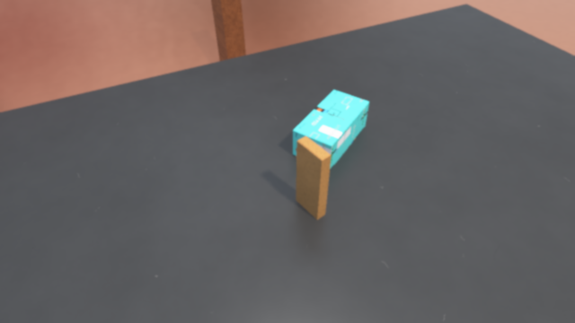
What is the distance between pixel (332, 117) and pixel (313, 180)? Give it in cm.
11
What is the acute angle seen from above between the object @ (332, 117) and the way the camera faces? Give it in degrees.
33
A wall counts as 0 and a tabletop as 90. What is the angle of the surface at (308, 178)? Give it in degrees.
0
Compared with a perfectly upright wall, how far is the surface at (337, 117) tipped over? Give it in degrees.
90
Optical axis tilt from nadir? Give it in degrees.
46
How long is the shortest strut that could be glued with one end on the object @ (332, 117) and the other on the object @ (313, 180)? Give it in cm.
5
